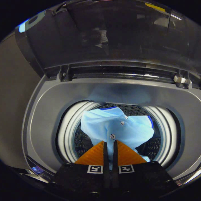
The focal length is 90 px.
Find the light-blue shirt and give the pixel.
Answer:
(116, 129)

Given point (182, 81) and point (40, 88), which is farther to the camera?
point (40, 88)

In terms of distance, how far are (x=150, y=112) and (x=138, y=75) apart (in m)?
0.09

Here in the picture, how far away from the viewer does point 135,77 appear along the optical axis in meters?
0.14

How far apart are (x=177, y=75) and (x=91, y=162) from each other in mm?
200

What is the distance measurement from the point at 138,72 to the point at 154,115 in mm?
108

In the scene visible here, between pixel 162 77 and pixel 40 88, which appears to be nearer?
pixel 162 77

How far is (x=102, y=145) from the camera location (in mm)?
121

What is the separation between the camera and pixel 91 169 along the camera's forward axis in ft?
0.20

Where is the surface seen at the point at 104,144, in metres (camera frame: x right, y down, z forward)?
(0.004, 0.077, 0.125)

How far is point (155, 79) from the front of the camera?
133 millimetres

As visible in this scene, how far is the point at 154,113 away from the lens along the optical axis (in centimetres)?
16.7

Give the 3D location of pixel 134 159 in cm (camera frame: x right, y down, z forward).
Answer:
(3.5, 7.6, 7.6)

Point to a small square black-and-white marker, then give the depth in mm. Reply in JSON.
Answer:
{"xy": [95, 169], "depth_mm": 60}

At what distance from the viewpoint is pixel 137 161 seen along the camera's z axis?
7.2 cm

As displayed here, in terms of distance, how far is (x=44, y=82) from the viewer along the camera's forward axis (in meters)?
0.18

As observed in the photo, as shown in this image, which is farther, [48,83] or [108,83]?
[48,83]

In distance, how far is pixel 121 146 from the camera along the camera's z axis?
4.37 inches

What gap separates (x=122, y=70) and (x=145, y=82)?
0.153 feet

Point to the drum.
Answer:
[82,141]
